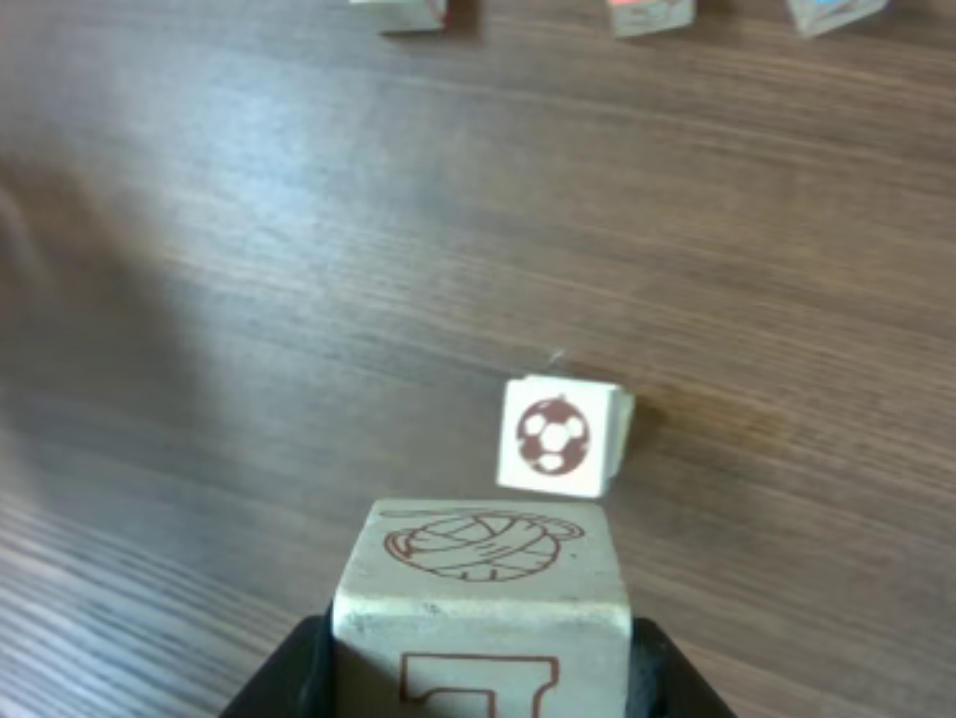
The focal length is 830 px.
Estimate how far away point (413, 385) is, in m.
0.336
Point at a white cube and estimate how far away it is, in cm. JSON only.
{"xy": [483, 624], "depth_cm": 8.4}
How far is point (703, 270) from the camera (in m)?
0.314
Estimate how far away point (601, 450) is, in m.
0.230
